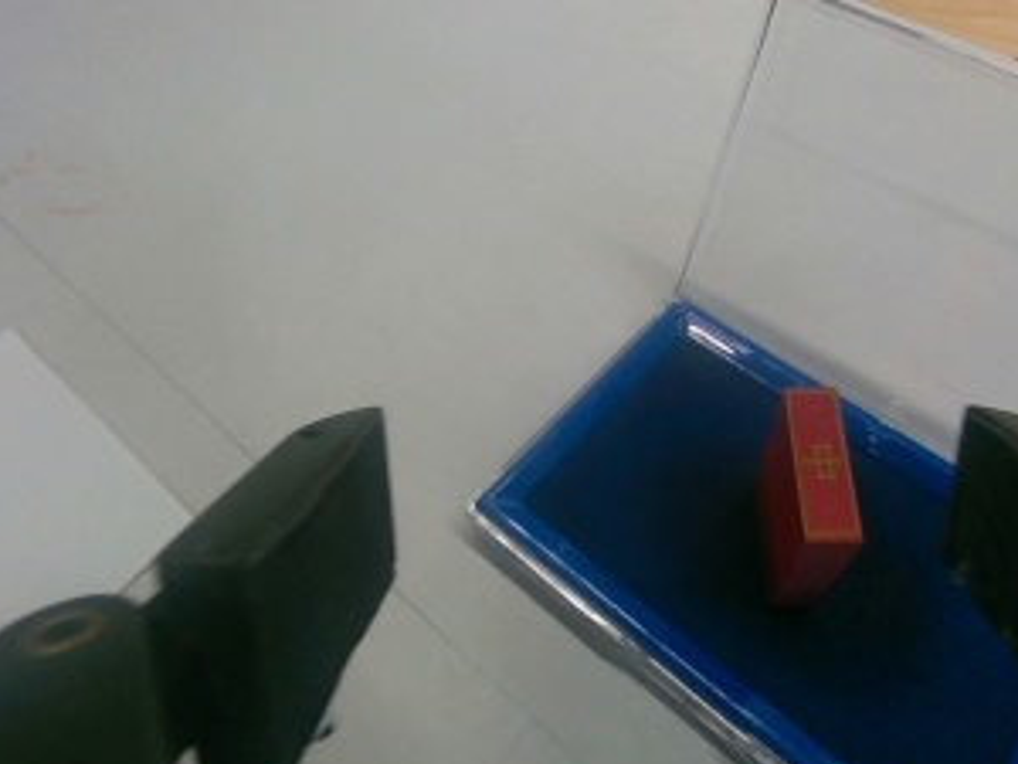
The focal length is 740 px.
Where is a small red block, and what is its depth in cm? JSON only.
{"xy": [809, 494], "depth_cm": 13.2}
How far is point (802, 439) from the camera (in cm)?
13.9
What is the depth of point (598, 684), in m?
0.172
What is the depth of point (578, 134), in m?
0.274
